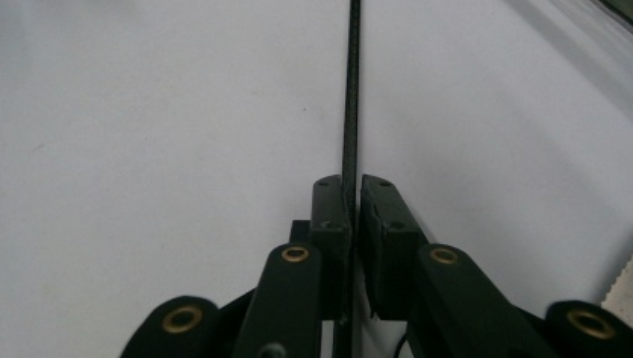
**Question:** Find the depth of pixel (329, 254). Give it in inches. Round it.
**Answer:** 3 inches, roughly.

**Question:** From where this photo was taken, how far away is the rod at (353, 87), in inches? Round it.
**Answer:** Close to 5 inches.

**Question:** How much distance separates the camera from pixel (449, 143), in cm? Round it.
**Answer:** Roughly 12 centimetres from the viewpoint.

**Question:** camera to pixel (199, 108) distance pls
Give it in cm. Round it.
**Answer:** Estimated at 13 centimetres.

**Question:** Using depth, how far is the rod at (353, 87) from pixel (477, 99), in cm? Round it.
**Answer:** roughly 5 centimetres

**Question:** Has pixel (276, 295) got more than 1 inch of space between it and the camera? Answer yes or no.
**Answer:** yes

